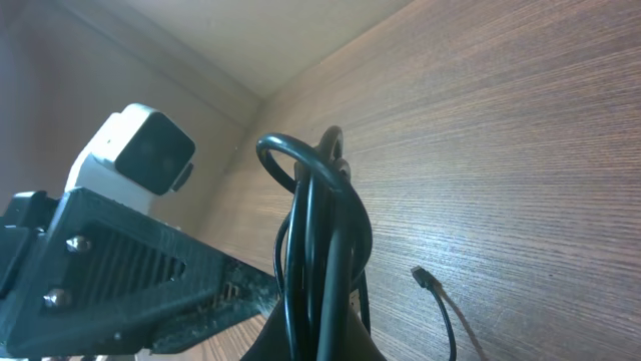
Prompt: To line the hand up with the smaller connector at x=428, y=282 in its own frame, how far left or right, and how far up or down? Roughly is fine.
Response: right: 0.08 m, down: 0.10 m

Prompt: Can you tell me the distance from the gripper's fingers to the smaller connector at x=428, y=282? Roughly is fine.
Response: 0.18 m

